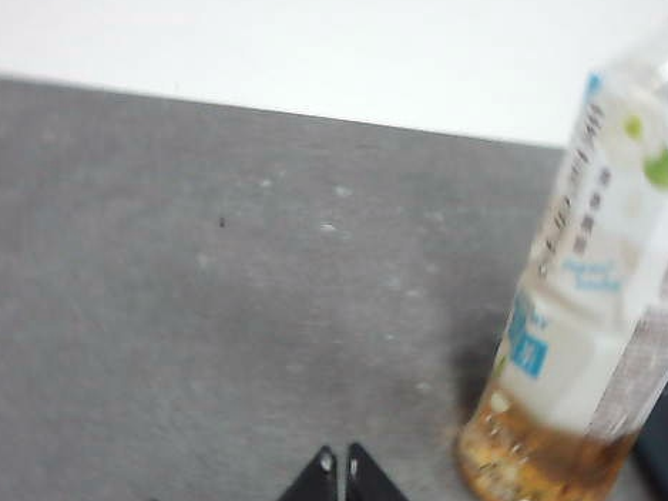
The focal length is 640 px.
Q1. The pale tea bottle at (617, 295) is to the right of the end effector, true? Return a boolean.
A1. true

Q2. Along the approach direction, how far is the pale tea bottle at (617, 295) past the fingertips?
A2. Roughly 94 millimeters ahead of the tips.

